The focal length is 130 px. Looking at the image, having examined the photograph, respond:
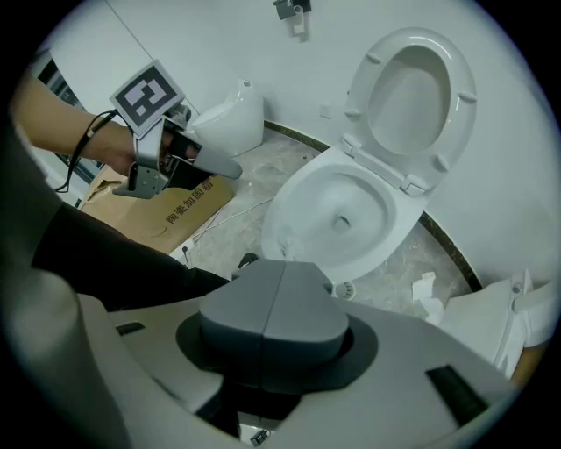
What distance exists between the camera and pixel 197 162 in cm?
14.0

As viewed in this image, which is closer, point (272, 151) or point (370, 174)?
point (370, 174)

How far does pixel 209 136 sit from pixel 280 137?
0.696 meters

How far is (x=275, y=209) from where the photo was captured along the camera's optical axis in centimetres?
34.9

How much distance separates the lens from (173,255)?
77.1 centimetres

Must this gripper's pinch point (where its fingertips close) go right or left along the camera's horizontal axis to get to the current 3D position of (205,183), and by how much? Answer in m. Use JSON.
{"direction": "left", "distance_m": 0.421}

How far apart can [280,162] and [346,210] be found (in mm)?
724

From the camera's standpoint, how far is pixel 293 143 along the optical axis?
1.136 m

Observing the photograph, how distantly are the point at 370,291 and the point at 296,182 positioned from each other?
0.614 metres

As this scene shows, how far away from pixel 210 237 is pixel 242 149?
87.5cm

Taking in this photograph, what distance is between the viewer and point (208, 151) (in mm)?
141

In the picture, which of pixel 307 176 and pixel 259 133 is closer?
pixel 307 176

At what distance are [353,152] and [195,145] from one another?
1.489ft

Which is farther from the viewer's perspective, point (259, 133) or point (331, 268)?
point (259, 133)

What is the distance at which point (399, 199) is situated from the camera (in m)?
0.308

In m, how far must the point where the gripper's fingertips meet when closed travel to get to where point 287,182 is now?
0.334

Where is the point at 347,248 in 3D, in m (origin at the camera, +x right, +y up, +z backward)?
(0.242, -0.086, -0.434)

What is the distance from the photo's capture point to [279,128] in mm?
1210

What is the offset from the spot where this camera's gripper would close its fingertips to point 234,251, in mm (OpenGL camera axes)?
(-253, -105, -637)

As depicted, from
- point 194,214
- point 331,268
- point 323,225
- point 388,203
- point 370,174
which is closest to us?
point 331,268

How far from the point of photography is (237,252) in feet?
2.423

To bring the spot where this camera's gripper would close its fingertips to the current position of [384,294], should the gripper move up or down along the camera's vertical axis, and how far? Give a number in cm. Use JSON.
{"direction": "down", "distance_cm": 29.2}

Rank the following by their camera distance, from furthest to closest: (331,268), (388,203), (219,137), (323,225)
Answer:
1. (219,137)
2. (323,225)
3. (388,203)
4. (331,268)

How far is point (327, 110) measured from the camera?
2.274 feet

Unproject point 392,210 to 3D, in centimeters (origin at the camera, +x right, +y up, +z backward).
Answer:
(32.7, 4.1, -31.3)

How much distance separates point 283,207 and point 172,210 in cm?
67.4

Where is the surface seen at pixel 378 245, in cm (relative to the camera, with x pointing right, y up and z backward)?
(23.7, -5.0, -27.0)
